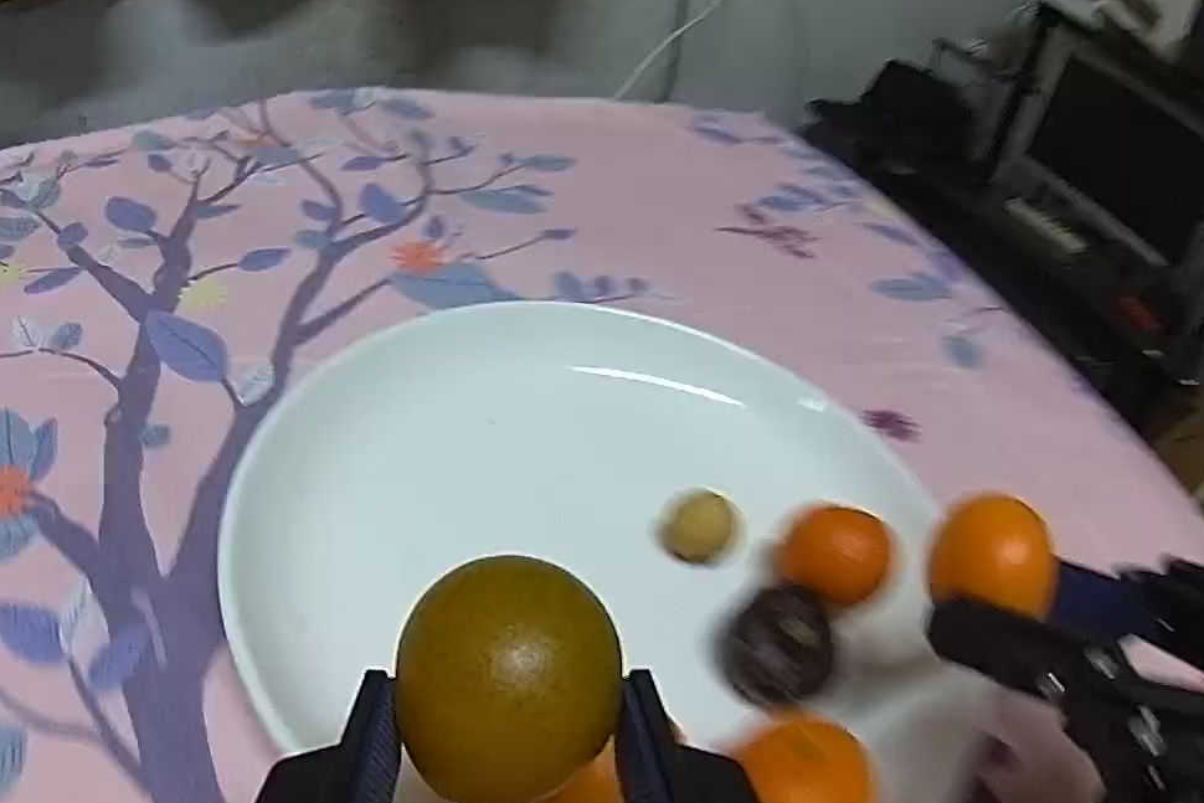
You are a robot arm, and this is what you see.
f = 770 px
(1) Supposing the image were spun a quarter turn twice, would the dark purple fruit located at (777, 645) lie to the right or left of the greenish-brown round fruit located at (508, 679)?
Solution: left
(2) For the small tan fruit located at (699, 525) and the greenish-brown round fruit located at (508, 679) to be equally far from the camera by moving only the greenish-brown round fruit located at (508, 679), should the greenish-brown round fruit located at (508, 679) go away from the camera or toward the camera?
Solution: away from the camera
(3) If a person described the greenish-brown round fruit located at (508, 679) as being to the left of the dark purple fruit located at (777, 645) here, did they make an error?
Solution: no
